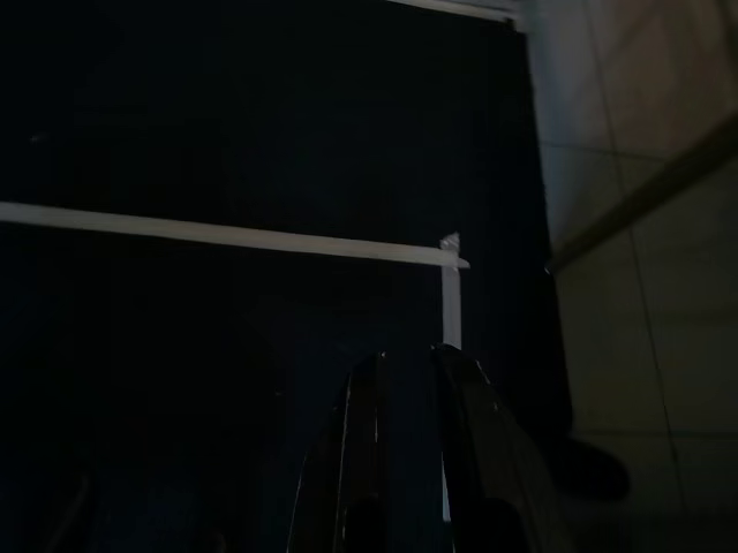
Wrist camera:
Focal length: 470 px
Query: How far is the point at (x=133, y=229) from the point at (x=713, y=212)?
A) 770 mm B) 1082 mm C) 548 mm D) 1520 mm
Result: B
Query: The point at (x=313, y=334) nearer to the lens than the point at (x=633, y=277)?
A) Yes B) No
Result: A
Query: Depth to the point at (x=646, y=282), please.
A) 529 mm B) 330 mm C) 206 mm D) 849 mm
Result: D
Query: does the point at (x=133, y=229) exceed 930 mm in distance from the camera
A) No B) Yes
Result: A
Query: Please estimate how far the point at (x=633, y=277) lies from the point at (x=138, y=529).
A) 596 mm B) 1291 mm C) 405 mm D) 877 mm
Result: D
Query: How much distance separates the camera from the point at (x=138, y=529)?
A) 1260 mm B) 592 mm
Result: B
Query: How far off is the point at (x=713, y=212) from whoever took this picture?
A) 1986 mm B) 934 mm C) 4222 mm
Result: B
